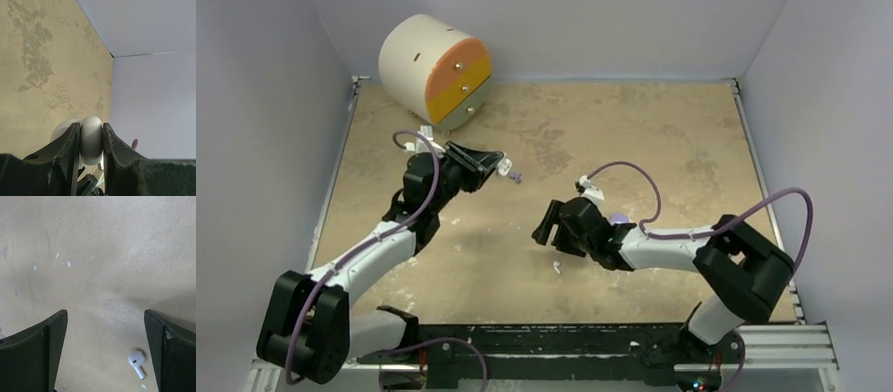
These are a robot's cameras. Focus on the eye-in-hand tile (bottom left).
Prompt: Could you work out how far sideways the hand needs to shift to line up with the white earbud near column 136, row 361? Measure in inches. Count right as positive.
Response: 1.3

